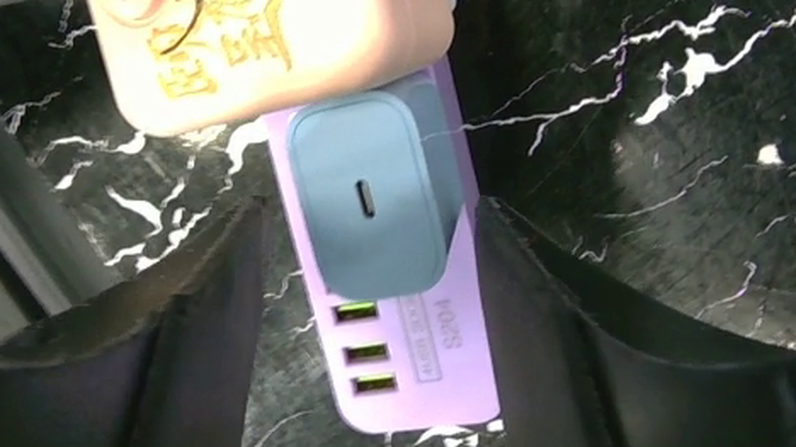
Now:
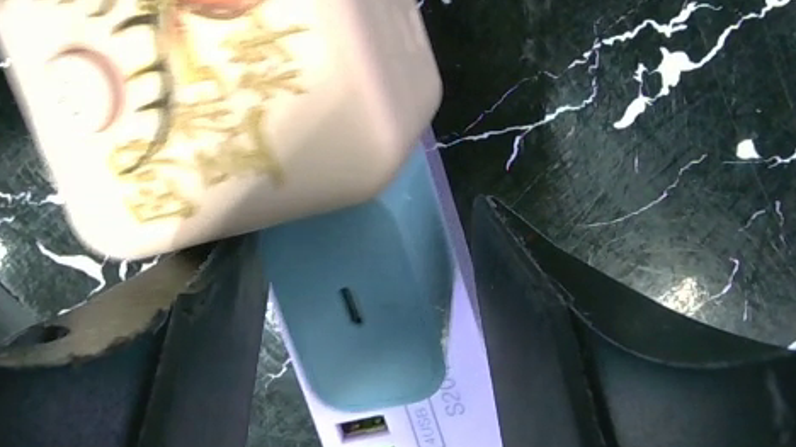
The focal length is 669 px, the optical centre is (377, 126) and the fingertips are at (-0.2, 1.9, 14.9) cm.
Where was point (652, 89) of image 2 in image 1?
[676, 88]
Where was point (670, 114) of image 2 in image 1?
[693, 114]
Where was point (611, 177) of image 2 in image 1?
[630, 171]
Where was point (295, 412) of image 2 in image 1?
[316, 366]
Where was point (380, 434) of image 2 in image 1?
[382, 361]
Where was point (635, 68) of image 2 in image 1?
[660, 67]
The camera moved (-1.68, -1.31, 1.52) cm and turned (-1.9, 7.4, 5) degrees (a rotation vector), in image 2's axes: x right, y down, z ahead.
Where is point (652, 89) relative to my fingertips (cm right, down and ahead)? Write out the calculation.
Same point in image 1: (676, 88)
Lens distortion: small
Without the rotation = (676, 88) rotated by (1.9, -7.4, -5) degrees = (573, 47)
Shift in x = 573 - 652 = -79 px
Pixels from centre = 573 - 377 = 196 px
Depth = (focal length * move right - pixels from centre * move ahead) / shift = (669 * (-1.68) - 196 * 1.52) / (-79) = (-1123.92 - 297.92) / (-79) = -1421.84 / (-79) = 18.0 cm
Right of the camera = (x - centre x) * depth / focal length = (652 - 377) * 18.0 / 669 = 7.4 cm
Down from the camera = (y - centre y) * depth / focal length = (89 - 126) * 18.0 / 669 = -1.0 cm
From the fingertips = (right, down, depth) - fingertips = (7.4, -1.0, 18.0) - (-0.2, 1.9, 14.9) = (7.6, -2.9, 3.1) cm
Would closing now pinch that exact spot? no
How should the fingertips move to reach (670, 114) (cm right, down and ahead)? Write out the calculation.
Same point in image 1: (693, 114)
Lens distortion: small
Without the rotation = (693, 114) rotated by (1.9, -7.4, -5) degrees = (590, 70)
Shift in x = 590 - 670 = -80 px
Pixels from centre = 590 - 377 = 213 px
Depth = (focal length * move right - pixels from centre * move ahead) / shift = (669 * (-1.68) - 213 * 1.52) / (-80) = (-1123.92 - 323.76) / (-80) = -1447.68 / (-80) = 18.1 cm
Right of the camera = (x - centre x) * depth / focal length = (670 - 377) * 18.1 / 669 = 7.9 cm
Down from the camera = (y - centre y) * depth / focal length = (114 - 126) * 18.1 / 669 = -0.3 cm
From the fingertips = (right, down, depth) - fingertips = (7.9, -0.3, 18.1) - (-0.2, 1.9, 14.9) = (8.1, -2.2, 3.2) cm
Would closing now pinch that exact spot? no
